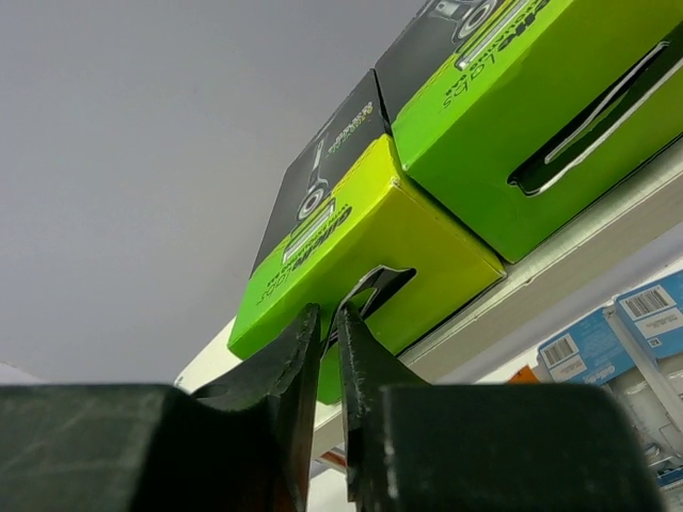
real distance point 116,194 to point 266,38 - 9 inches
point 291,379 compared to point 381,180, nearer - point 291,379
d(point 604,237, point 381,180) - 3 inches
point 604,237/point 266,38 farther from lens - point 266,38
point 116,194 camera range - 18 inches
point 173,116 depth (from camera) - 16 inches
